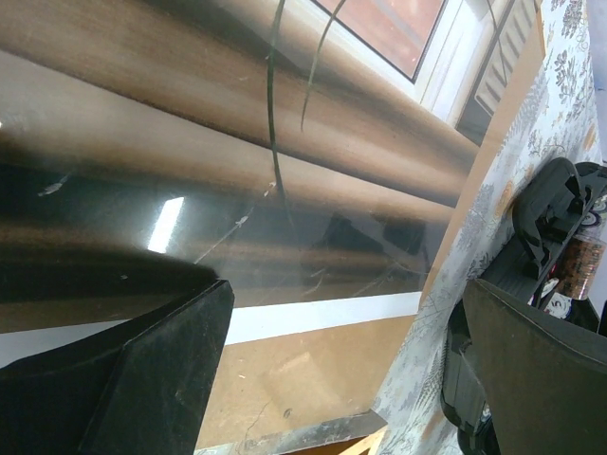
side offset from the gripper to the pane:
Right 0.017 metres.
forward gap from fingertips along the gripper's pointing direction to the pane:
0.087 metres.
